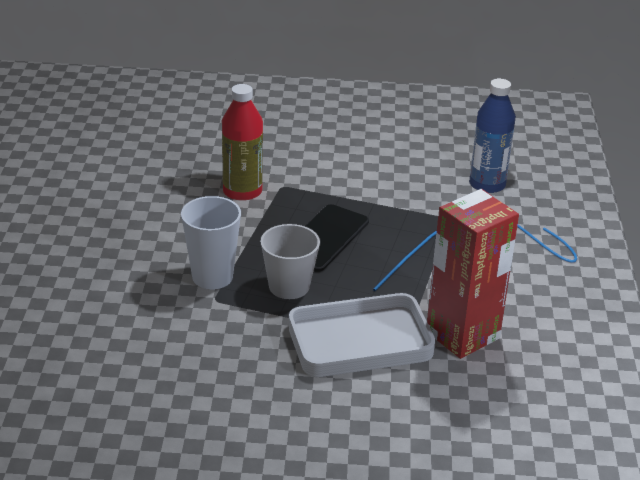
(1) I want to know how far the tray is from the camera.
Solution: 1.63 metres
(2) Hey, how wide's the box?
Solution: 0.10 metres
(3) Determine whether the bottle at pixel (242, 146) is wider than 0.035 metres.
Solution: yes
